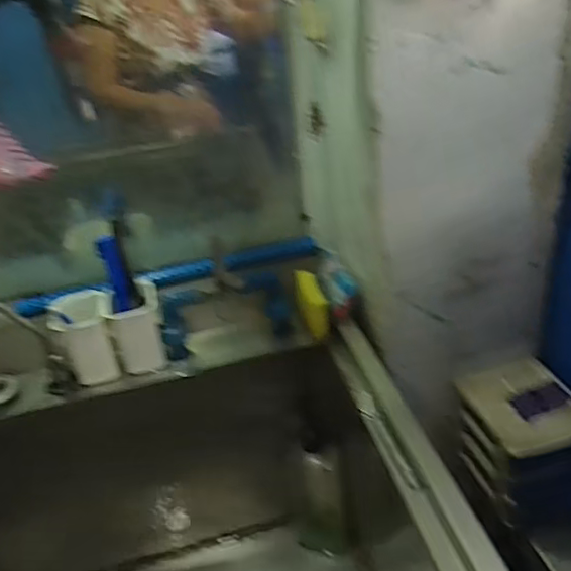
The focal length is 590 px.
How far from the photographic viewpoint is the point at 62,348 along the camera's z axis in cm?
87.6

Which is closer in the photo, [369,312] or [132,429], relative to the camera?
[369,312]

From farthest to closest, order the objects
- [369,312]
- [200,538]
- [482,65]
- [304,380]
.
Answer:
[200,538] → [304,380] → [369,312] → [482,65]

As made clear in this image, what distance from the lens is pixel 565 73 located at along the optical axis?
0.715 m

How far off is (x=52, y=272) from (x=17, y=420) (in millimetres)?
252

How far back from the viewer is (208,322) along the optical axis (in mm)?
947

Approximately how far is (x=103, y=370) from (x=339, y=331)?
364 millimetres

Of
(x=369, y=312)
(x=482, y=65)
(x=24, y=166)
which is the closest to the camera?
(x=24, y=166)

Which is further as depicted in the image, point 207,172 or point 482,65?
point 207,172

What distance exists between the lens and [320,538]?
110.7 centimetres

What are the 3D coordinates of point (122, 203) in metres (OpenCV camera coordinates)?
(-0.282, -0.142, 1.031)

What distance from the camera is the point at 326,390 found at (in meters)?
1.006

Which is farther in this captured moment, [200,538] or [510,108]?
[200,538]

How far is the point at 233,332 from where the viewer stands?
3.177 feet

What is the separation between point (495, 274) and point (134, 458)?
2.653ft

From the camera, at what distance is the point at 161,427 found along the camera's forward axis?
48.99 inches

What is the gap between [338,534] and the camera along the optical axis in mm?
1071

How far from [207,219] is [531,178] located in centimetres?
51.2

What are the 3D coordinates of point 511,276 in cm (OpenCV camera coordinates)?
(32.4, -1.2, 85.1)

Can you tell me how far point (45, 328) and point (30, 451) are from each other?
292 mm

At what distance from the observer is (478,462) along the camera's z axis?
2.943 ft

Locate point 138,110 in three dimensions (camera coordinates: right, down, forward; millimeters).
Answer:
(-416, -496, 1685)

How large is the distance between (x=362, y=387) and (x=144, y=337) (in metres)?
0.334
